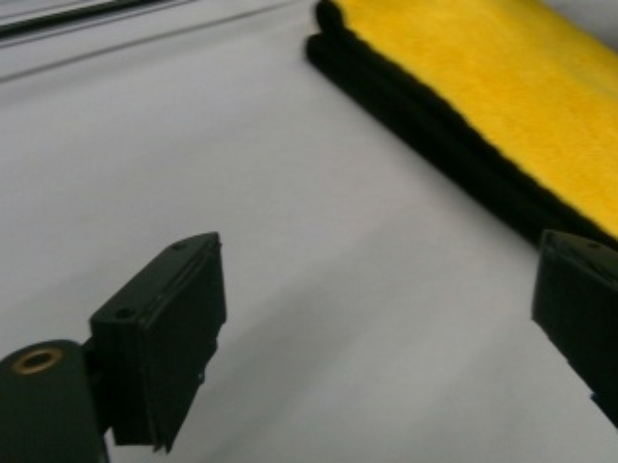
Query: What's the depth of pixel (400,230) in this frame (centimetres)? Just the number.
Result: 16.7
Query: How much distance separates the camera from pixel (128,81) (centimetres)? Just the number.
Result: 18.8
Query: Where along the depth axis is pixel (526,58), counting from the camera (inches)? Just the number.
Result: 8.6
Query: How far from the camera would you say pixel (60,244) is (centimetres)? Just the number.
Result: 14.6
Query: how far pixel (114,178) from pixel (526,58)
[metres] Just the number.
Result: 0.211
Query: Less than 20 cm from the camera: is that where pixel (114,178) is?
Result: yes
